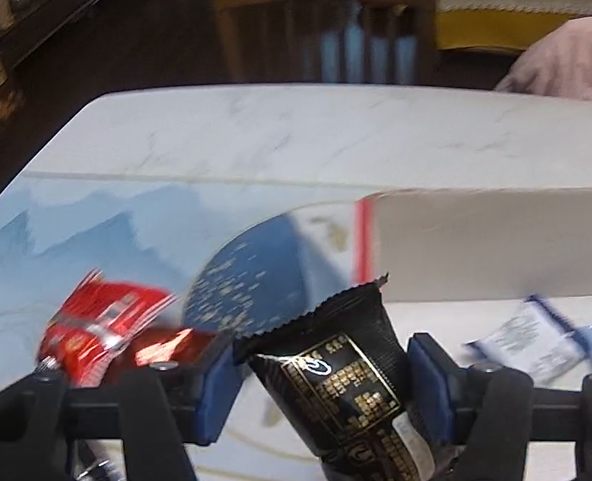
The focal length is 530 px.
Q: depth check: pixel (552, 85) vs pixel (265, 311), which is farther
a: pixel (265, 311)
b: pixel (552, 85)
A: b
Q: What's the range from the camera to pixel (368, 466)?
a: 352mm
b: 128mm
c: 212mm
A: b
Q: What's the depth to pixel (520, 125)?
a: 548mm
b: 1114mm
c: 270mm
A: a
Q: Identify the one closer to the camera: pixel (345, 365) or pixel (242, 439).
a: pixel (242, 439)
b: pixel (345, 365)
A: b
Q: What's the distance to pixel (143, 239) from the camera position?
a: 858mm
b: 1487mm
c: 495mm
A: c
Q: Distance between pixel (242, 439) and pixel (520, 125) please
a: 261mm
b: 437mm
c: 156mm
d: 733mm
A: b
